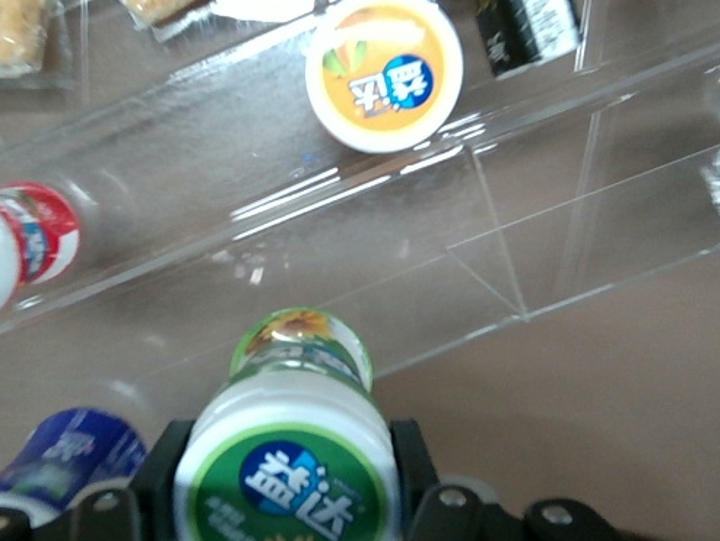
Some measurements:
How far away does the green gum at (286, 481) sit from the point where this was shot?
5.0 in
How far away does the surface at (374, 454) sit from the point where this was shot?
5.0 in
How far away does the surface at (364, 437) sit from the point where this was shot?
5.0 in
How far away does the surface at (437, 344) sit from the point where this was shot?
9.3 in
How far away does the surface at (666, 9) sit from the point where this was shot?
13.8 in
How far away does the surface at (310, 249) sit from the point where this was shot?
8.8 in
